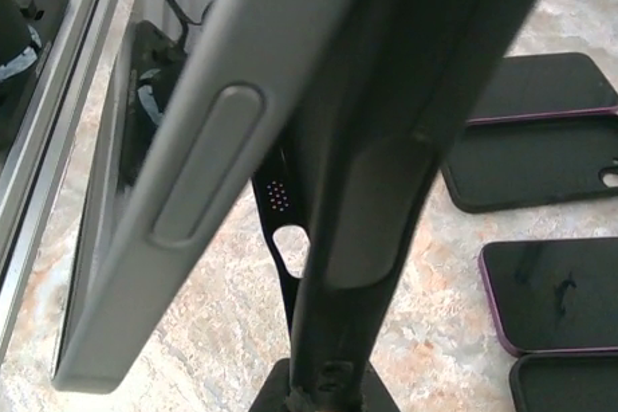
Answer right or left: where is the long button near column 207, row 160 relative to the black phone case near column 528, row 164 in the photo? Left.
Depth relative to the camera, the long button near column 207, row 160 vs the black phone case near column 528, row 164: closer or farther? Closer.
